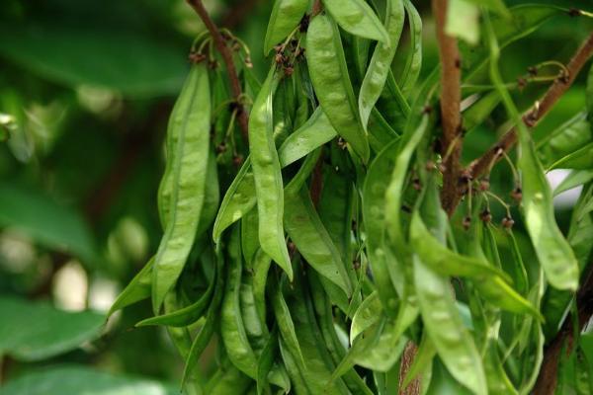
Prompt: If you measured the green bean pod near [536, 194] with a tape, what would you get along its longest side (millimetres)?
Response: That's around 100 mm.

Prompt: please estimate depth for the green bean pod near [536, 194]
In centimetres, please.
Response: It's roughly 58.5 cm from the lens.

